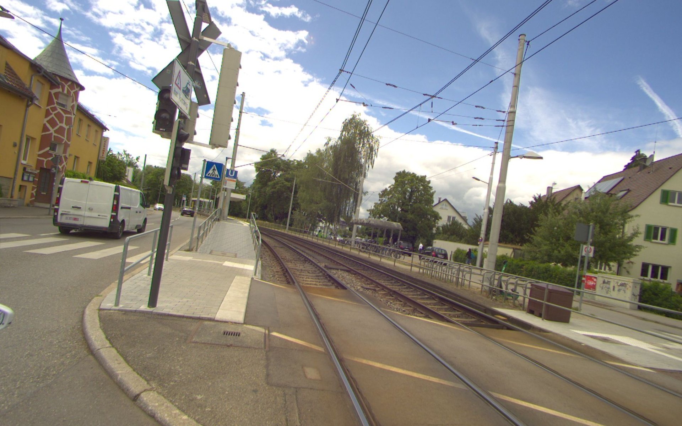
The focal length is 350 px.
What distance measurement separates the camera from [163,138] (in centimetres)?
486

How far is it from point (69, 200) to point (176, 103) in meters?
10.1

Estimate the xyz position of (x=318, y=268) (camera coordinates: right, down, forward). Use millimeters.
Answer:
(-1002, 1843, 14526)

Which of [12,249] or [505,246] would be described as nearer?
[12,249]

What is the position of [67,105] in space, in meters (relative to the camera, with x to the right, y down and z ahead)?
(-18.10, -7.37, 23.04)

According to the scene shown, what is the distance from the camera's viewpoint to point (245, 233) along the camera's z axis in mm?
19711

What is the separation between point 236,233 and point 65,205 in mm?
8207

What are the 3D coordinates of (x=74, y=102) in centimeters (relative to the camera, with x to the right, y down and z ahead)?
(-1781, -772, 2332)

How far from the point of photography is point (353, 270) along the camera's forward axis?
15784mm

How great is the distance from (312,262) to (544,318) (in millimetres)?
9613

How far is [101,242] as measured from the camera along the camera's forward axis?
38.0ft

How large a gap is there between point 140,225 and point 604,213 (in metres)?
29.3

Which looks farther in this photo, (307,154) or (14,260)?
(307,154)

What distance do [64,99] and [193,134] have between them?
24672 mm

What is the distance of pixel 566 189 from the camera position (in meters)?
49.3

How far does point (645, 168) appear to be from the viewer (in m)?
32.4

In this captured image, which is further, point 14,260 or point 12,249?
point 12,249

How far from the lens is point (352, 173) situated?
39.3 m

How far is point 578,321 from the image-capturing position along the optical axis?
10.0 m

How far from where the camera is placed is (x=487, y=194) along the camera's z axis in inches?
1255

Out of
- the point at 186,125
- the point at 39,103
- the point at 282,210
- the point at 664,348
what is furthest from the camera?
the point at 282,210

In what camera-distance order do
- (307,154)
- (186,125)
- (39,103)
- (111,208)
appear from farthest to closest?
(307,154)
(39,103)
(111,208)
(186,125)

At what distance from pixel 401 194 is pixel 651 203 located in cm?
3255
